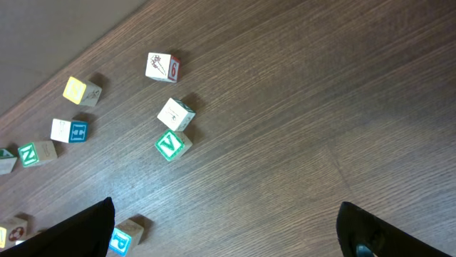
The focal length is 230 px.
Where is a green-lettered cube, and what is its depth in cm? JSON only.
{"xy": [173, 143], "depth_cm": 27.9}
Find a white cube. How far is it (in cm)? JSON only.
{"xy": [176, 114], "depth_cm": 27.8}
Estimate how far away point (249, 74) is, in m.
0.291
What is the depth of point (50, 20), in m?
0.269
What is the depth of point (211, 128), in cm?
30.1
